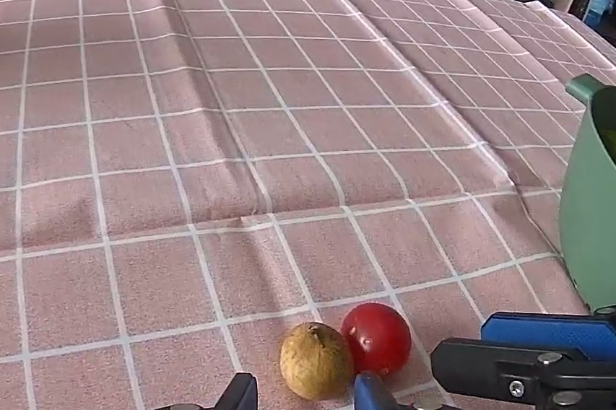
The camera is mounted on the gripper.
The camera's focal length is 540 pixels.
The range from the camera to the small brown fruit is 18 cm.
Checking the red tomato against the bowl, the one with less depth is the red tomato.
